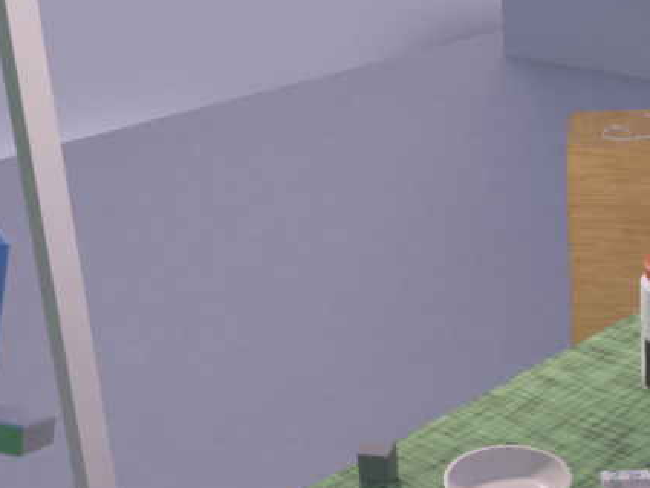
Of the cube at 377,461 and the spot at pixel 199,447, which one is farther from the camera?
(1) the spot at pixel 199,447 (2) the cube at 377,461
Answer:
(1) the spot at pixel 199,447
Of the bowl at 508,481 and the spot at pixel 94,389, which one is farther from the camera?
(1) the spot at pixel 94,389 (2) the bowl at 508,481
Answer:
(1) the spot at pixel 94,389
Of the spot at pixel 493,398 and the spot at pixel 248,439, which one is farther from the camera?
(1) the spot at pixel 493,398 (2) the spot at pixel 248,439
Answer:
(2) the spot at pixel 248,439
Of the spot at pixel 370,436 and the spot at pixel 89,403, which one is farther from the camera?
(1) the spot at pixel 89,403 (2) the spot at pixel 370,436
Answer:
(2) the spot at pixel 370,436
